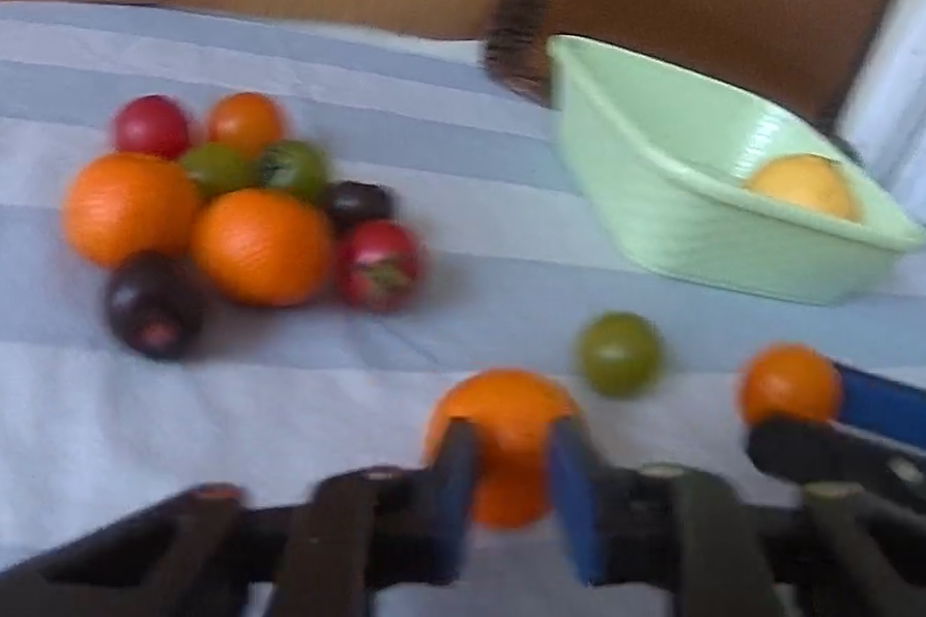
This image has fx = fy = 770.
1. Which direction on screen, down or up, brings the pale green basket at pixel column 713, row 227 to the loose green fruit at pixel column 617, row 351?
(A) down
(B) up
(A)
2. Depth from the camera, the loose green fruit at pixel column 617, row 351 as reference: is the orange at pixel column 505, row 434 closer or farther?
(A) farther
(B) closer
(B)
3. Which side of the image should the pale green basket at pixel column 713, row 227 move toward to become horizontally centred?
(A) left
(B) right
(A)
